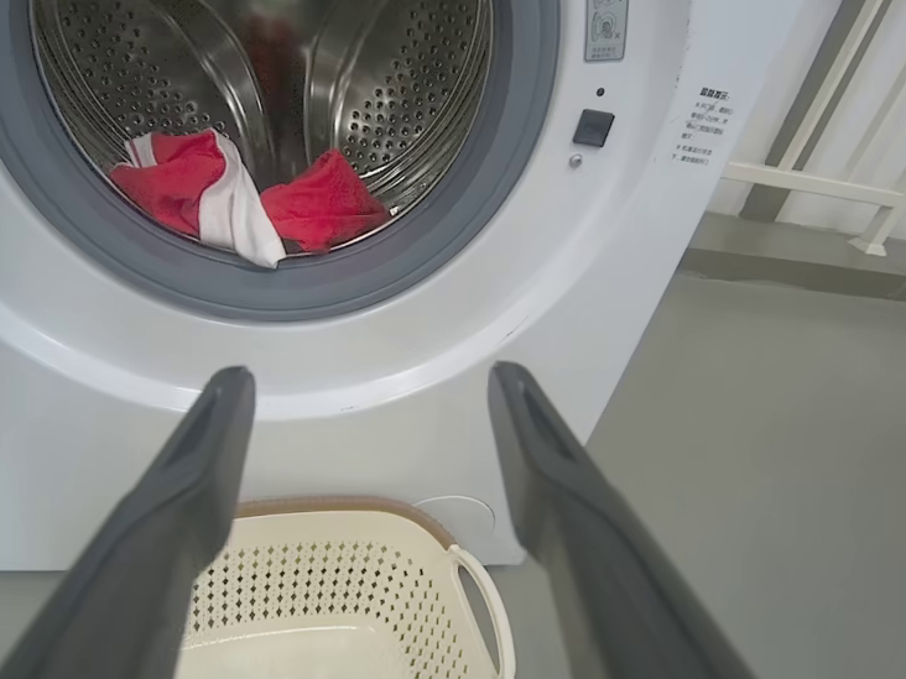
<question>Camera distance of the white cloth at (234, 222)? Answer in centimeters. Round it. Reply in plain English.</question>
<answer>About 45 centimetres from the camera.</answer>
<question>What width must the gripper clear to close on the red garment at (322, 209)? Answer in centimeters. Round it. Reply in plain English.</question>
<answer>Looks like 8 centimetres.</answer>
